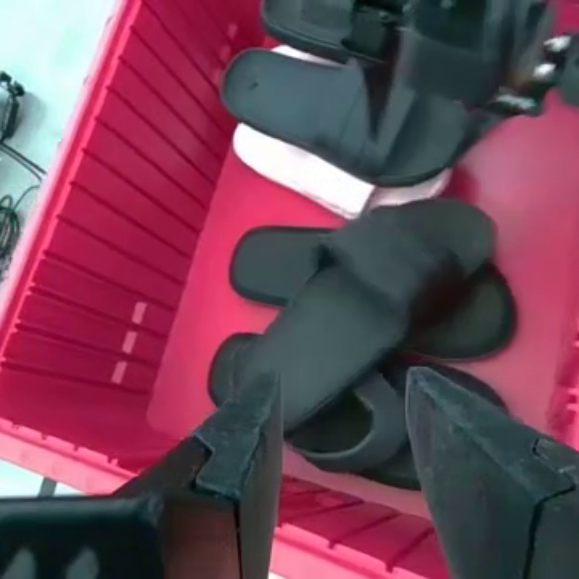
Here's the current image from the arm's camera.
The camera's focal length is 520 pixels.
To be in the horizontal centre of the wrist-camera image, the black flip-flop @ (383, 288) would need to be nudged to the left.
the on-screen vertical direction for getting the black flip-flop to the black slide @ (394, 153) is up
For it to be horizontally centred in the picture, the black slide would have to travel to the left.
